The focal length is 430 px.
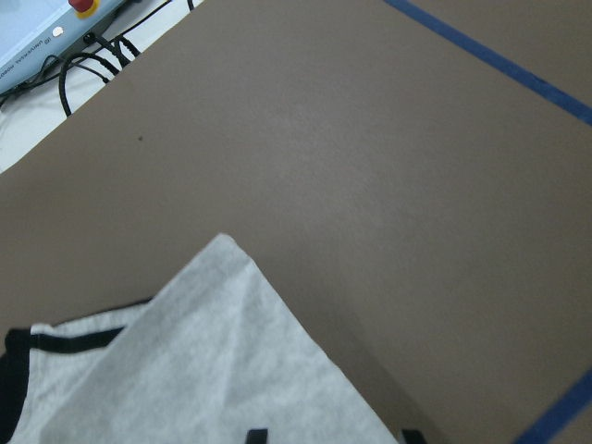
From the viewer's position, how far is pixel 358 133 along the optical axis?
0.291 meters

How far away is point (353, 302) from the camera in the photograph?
9.72 inches

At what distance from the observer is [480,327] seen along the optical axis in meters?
0.224

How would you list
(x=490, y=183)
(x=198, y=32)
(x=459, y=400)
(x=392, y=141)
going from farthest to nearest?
(x=198, y=32) > (x=392, y=141) > (x=490, y=183) > (x=459, y=400)

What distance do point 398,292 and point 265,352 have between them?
0.270 ft

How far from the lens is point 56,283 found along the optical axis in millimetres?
313

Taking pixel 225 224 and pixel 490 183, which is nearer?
pixel 490 183

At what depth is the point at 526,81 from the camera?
271 mm

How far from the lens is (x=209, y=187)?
1.012 ft

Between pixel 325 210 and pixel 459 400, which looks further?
pixel 325 210

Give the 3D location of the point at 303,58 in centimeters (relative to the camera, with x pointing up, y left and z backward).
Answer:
(12.5, -0.5, -33.0)

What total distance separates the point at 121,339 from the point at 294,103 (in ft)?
0.654

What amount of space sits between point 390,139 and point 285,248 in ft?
0.328

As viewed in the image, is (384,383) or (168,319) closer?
(384,383)

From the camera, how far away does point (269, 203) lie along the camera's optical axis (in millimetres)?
289

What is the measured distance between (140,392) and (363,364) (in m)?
0.134

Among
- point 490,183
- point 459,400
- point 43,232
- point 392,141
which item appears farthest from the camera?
point 43,232

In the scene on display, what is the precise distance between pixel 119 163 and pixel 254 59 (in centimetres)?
13.6

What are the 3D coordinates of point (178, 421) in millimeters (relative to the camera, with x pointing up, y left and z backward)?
(-115, 68, -245)

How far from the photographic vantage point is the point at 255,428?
0.231 meters

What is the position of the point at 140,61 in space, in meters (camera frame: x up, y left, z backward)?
(0.142, 0.140, -0.381)

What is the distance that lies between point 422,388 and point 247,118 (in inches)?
8.58

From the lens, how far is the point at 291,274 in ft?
0.867
